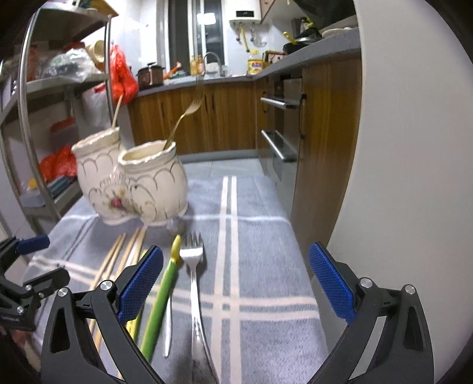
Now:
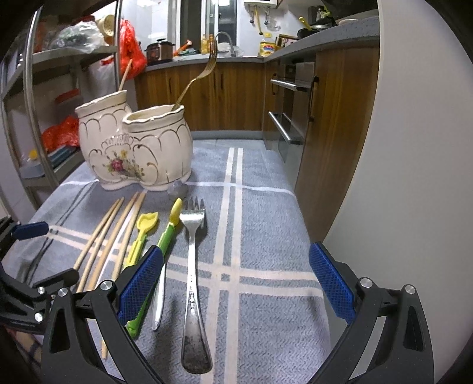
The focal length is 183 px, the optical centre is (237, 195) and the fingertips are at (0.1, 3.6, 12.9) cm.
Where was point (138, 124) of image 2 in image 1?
[133, 166]
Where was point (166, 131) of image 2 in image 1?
[160, 171]
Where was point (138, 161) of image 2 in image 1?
[136, 200]
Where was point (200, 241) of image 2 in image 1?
[200, 274]
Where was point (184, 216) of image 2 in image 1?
[183, 252]
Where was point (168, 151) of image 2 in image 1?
[164, 190]
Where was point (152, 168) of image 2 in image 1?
[150, 207]
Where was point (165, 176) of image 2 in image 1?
[163, 213]
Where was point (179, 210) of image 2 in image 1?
[178, 247]
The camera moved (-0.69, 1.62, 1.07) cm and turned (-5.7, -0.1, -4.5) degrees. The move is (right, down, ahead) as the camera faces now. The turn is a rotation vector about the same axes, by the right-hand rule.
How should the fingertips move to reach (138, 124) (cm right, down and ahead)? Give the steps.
In image 1: (133, 166)
Lens distortion: too large to triangulate
Depth by eye ~ 16.4 cm
Right of the camera ~ -10.5 cm
Down from the camera ~ -7.6 cm
From the fingertips = (right, down, depth) - fingertips = (-10.5, -7.6, 16.4) - (0.1, 3.6, 12.9) = (-10.6, -11.2, 3.5) cm
Would closing now pinch that exact spot? no
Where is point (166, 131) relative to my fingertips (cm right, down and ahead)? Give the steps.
In image 1: (160, 171)
Lens distortion: too large to triangulate
Depth by eye ~ 18.2 cm
Right of the camera ~ -7.8 cm
Down from the camera ~ -7.0 cm
From the fingertips = (right, down, depth) - fingertips = (-7.8, -7.0, 18.2) - (0.1, 3.6, 12.9) = (-7.9, -10.6, 5.3) cm
Would closing now pinch that exact spot? no
